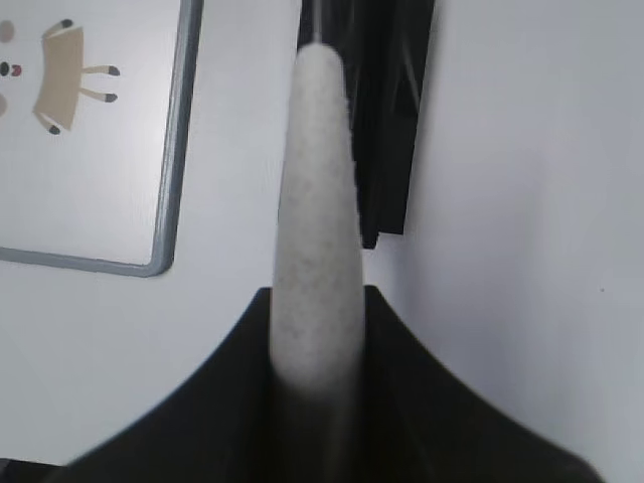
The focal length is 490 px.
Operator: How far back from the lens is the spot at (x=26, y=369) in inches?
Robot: 12.1 inches
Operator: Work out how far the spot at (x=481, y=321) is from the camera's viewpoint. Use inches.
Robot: 12.1 inches
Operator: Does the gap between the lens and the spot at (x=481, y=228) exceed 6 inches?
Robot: Yes
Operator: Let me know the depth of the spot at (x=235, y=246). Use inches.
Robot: 11.9 inches
